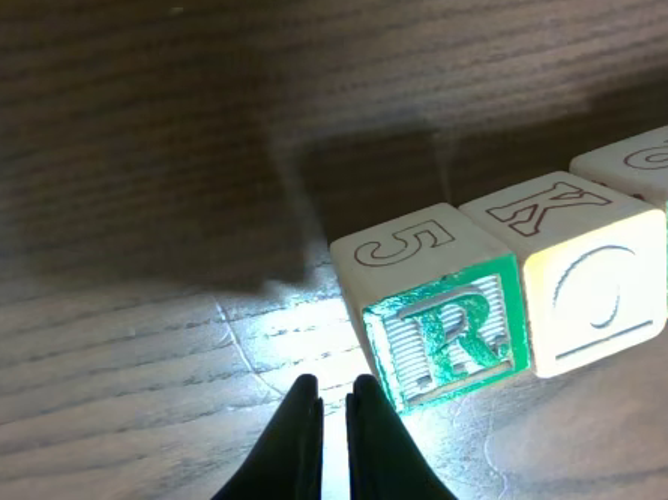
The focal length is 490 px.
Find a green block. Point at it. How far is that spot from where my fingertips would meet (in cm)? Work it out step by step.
Where the fingertips would meet: at (325, 403), depth: about 9.5 cm
Green block: at (445, 328), depth: about 8.9 cm
Ahead = object depth - fingertip depth = 8.9 - 9.5 = -0.6 cm
Right of the fingertips: about 2.2 cm
Down from the fingertips: about -1.6 cm
Total distance = sqrt(ahead^2 + right^2 + down^2) = sqrt((-0.6)^2 + 2.2^2 + (-1.6)^2) = 2.8 cm
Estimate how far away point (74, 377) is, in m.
0.11
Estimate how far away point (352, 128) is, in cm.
10.3
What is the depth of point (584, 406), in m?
0.15
